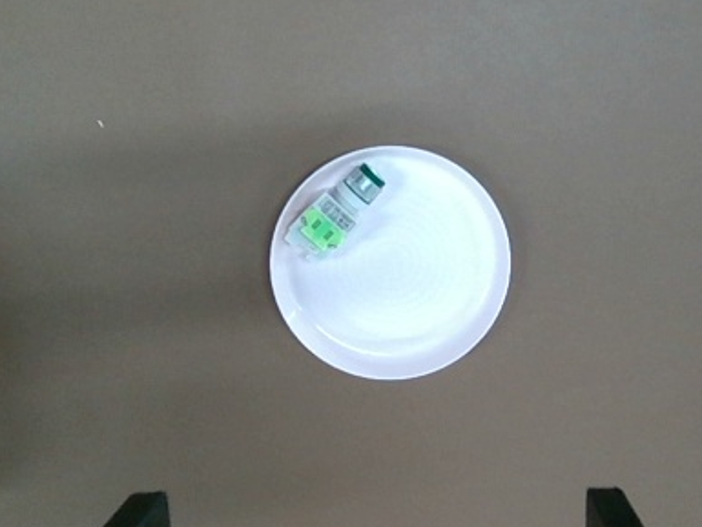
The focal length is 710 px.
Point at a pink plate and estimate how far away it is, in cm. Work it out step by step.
Position in the image: (431, 299)
Edge pixels: (268, 263), (511, 263)
Apparent span = 511 − 268 = 243 px
Real span ≈ 18.7 cm
Depth = focal length × real span ÷ apparent span = 710 × 18.7 ÷ 243 = 54.6 cm
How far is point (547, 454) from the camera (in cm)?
60.4
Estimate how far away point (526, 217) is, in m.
0.560
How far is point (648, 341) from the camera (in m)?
0.589
